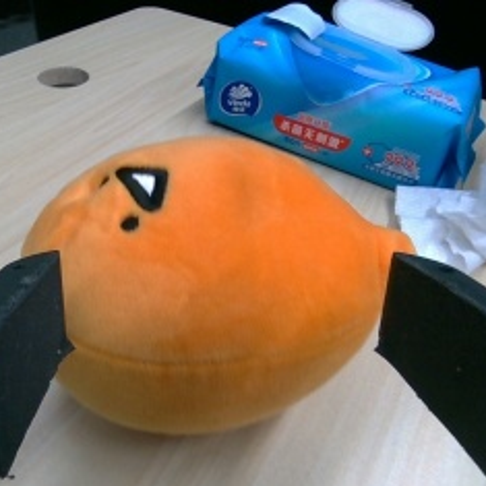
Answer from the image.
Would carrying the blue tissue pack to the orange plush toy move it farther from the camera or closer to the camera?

closer

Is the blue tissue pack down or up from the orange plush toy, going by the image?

up

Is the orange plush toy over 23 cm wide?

nope

